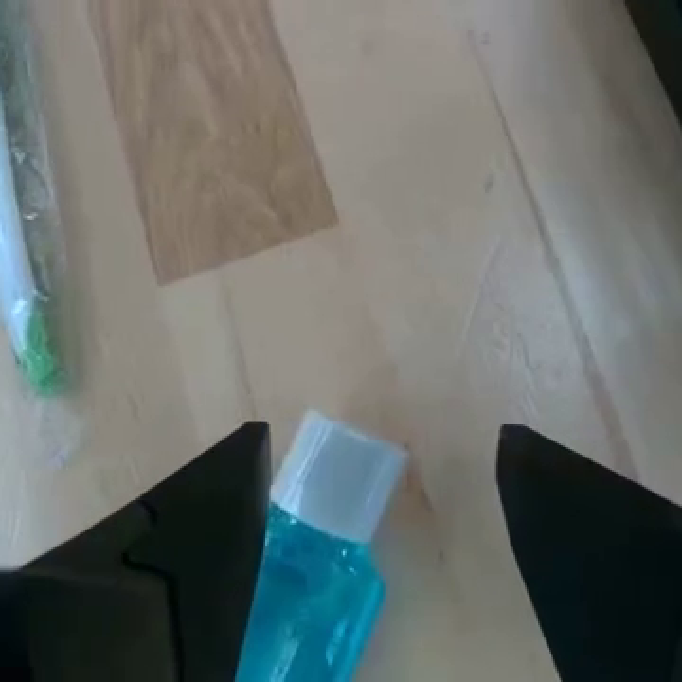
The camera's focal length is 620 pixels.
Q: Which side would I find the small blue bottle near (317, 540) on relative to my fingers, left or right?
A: left
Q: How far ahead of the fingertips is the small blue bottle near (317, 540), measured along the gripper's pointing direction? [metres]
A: 0.008 m
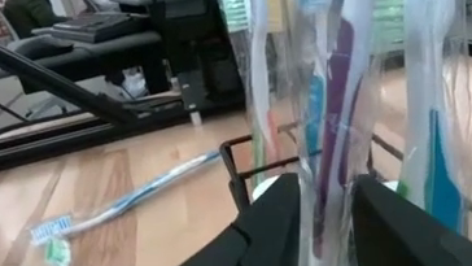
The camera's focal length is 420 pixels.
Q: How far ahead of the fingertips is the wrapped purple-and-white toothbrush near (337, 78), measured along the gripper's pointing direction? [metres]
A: 0.005 m
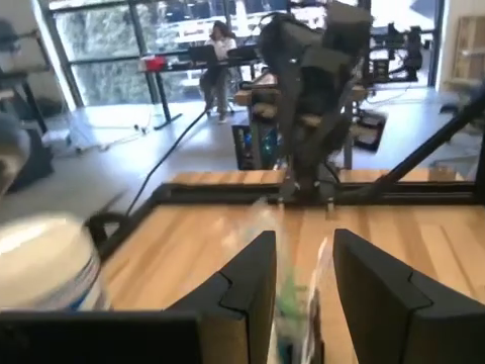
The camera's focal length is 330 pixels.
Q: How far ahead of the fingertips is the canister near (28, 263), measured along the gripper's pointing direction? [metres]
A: 0.129 m
